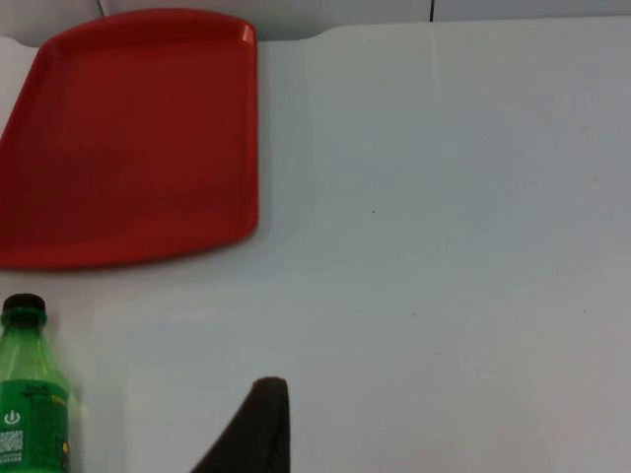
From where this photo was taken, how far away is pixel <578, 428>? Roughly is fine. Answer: Approximately 39cm.
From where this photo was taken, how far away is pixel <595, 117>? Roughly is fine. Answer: Approximately 59cm.
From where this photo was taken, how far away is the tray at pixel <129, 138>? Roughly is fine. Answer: Approximately 61cm.
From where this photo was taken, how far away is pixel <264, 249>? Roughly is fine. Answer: Approximately 51cm.
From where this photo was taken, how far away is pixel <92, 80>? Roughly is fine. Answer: Approximately 68cm.
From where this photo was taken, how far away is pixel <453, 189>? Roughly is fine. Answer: Approximately 54cm.
